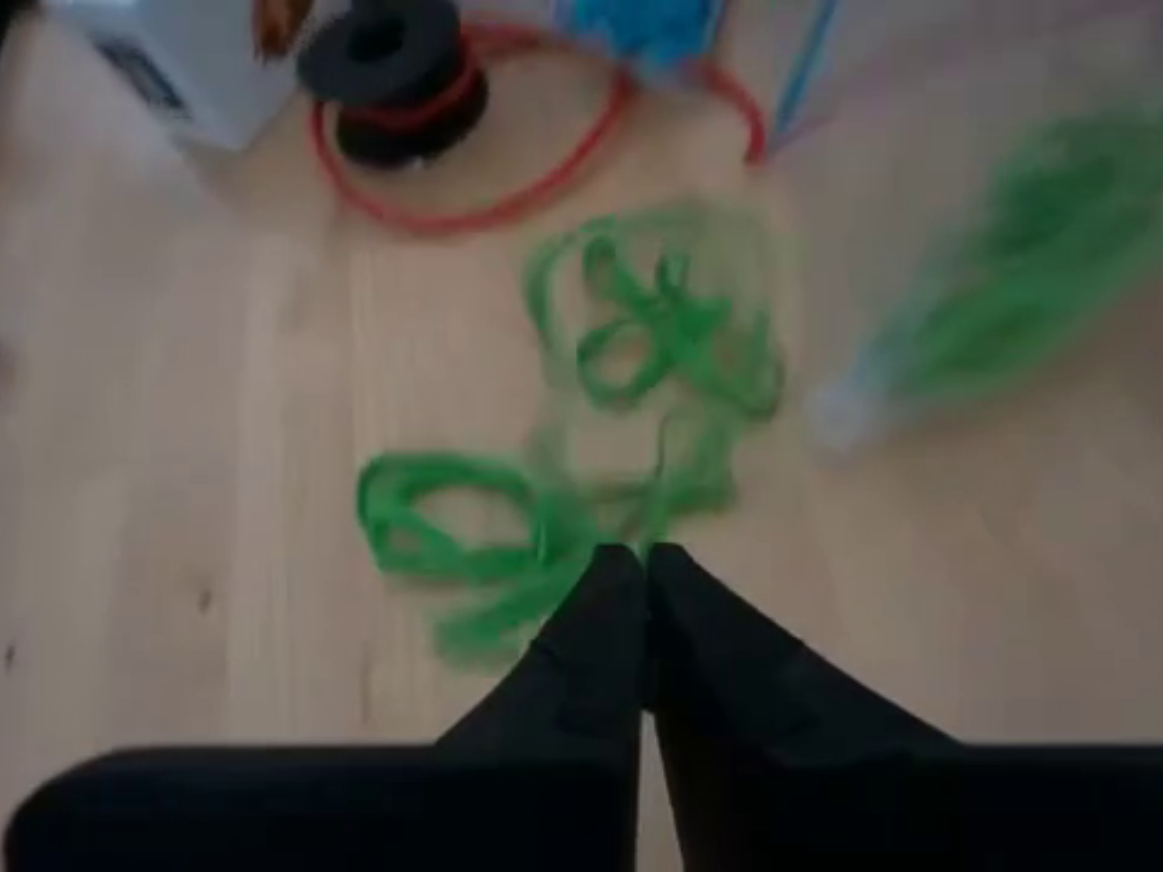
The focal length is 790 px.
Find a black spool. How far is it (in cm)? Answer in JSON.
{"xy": [386, 59], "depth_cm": 28.7}
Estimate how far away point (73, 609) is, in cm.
25.2
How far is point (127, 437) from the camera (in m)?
0.281
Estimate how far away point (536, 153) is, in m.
0.294
